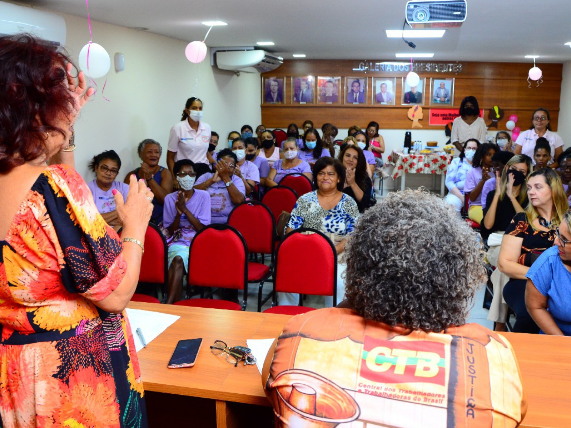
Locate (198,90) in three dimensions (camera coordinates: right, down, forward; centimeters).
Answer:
(-150, -213, 875)

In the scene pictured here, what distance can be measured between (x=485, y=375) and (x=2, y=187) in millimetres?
1118

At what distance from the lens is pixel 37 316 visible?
1.21 m

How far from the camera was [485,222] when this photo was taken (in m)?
4.41

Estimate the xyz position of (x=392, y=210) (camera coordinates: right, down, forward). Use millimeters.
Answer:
(251, -9, 1190)

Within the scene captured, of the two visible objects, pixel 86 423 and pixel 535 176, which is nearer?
pixel 86 423

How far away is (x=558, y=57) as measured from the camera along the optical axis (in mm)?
10420

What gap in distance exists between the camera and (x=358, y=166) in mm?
5090

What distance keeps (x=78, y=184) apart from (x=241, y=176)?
4484mm

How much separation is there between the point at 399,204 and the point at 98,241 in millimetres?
710

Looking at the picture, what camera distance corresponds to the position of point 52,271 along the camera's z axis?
1.18 metres

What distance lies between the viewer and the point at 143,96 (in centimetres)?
687

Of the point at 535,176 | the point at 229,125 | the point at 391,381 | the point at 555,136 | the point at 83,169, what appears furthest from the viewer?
the point at 229,125

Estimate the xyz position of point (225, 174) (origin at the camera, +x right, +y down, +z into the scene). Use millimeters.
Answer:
(-600, -395, 5050)

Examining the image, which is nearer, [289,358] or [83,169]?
[289,358]

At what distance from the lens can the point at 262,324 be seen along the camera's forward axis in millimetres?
2061

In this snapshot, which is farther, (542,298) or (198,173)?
(198,173)

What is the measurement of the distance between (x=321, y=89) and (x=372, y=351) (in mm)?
11388

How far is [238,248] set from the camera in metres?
3.25

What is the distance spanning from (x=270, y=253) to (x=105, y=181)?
1.65 meters

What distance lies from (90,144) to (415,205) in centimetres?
519

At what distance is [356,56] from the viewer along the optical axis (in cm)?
1083

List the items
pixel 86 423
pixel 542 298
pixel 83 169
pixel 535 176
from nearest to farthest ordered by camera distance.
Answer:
1. pixel 86 423
2. pixel 542 298
3. pixel 535 176
4. pixel 83 169
